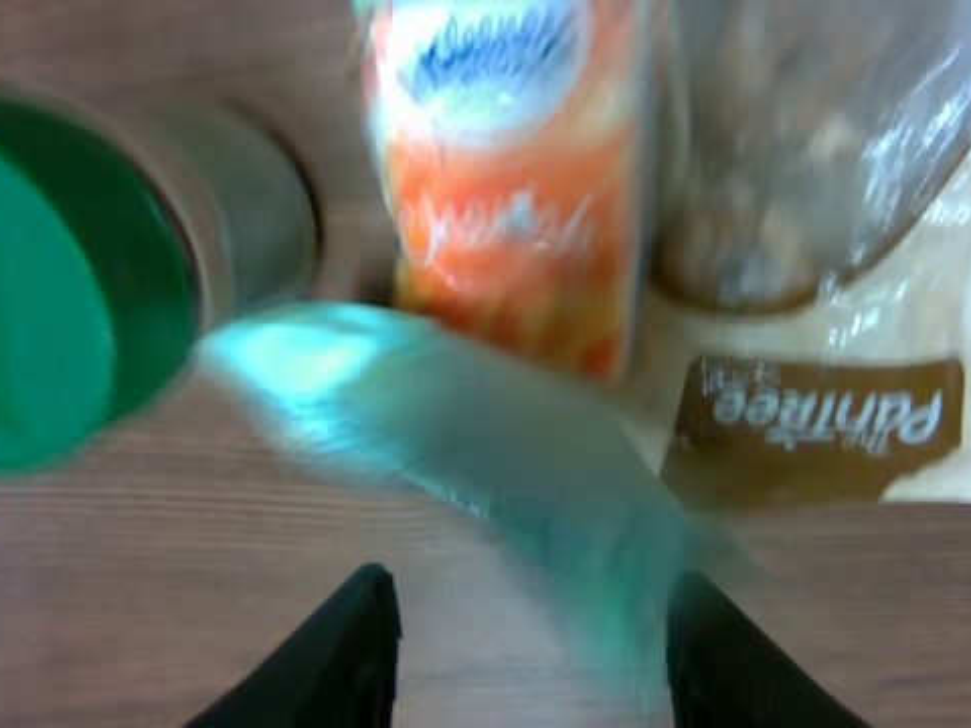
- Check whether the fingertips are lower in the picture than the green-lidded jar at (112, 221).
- yes
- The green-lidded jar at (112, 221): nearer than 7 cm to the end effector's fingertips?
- no
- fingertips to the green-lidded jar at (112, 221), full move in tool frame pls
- left by 7.1 cm / up by 4.8 cm / forward by 3.3 cm
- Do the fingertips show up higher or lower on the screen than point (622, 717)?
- higher
